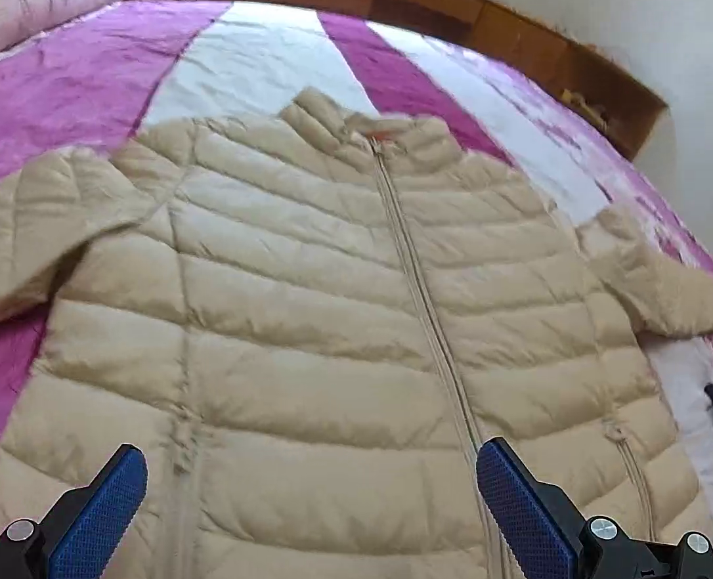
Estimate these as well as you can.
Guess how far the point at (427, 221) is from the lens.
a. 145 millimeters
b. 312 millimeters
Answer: b. 312 millimeters
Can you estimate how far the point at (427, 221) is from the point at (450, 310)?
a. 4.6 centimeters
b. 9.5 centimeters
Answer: b. 9.5 centimeters
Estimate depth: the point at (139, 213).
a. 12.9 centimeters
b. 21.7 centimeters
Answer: b. 21.7 centimeters
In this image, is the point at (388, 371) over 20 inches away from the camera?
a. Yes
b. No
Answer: b. No
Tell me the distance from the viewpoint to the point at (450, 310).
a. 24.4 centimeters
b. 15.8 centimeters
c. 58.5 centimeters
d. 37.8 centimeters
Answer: a. 24.4 centimeters
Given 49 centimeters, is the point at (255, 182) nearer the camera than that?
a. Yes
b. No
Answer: a. Yes
